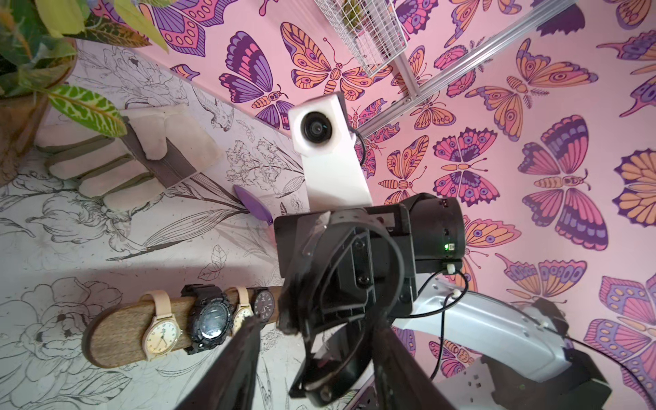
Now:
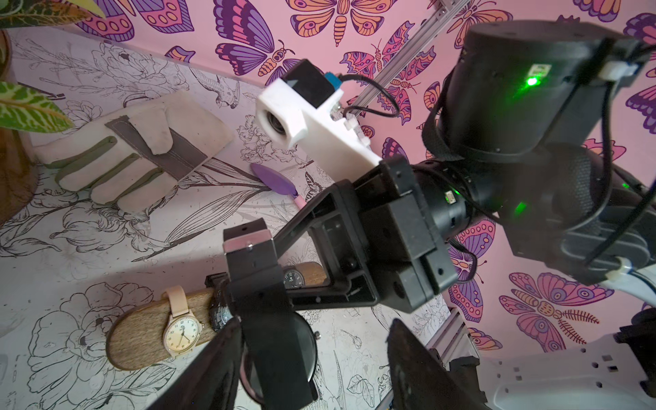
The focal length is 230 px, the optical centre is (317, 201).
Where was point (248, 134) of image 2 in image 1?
[235, 158]
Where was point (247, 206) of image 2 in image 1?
[225, 224]
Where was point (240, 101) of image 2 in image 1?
[233, 126]
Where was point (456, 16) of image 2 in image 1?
[418, 105]
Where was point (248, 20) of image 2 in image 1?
[255, 62]
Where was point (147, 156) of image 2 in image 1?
[140, 159]
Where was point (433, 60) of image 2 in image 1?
[397, 133]
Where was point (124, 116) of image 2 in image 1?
[124, 117]
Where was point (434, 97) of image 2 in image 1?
[395, 162]
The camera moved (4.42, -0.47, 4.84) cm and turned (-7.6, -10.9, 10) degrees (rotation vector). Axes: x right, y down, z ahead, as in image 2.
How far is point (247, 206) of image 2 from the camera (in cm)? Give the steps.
Match in image 1: (225, 224)
Lens distortion: small
With the camera's turn undone = (225, 224) rotated by (7.6, 10.9, -10) degrees = (275, 204)
Disparity in x = 275 - 247 = 28 px
Pixels from centre = 275 - 317 = -42 px
Depth = (focal length * move right - pixels from centre * move ahead) / disparity = (230 * 4.42 - (-42) * 4.84) / 28 = (1016.6 - (-203.28)) / 28 = 1219.88 / 28 = 43.6 cm
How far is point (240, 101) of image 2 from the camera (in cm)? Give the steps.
Match in image 1: (233, 126)
Lens distortion: small, but non-square pixels can throw off triangulation
Depth ≈ 54.1 cm
